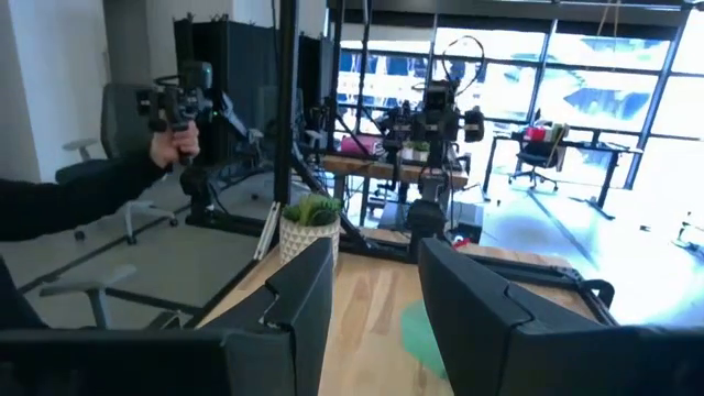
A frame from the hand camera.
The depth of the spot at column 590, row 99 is 435.7 cm.
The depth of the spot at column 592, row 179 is 439.8 cm.
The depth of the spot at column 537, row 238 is 334.8 cm.
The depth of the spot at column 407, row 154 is 183.5 cm.
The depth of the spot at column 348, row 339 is 60.3 cm.
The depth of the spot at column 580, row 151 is 434.8 cm.
